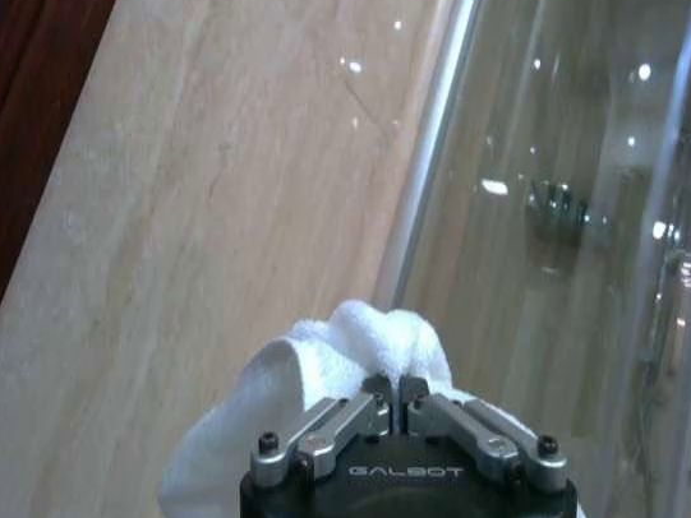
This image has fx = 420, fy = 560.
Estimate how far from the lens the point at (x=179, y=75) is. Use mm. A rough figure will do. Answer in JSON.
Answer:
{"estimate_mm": 443}
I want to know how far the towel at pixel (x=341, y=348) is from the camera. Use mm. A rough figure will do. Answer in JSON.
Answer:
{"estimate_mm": 208}
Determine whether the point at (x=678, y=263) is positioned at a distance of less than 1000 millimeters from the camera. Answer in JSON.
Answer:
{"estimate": true}
